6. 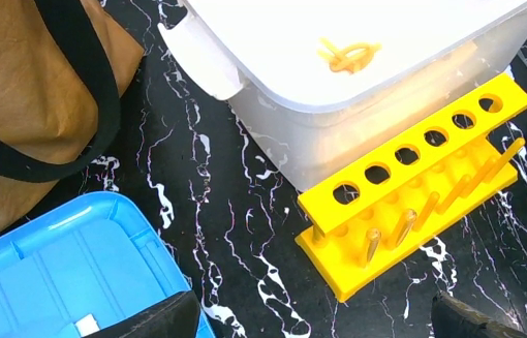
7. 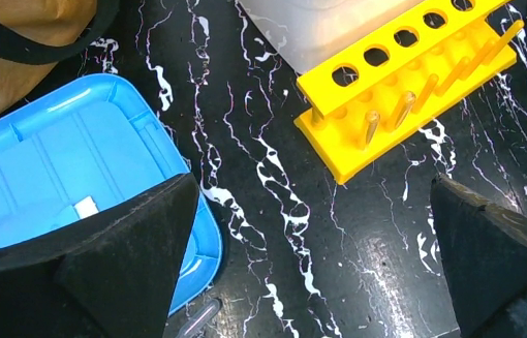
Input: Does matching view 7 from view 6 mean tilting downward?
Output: yes
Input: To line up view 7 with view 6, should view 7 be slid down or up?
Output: down
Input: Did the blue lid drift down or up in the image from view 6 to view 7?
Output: up
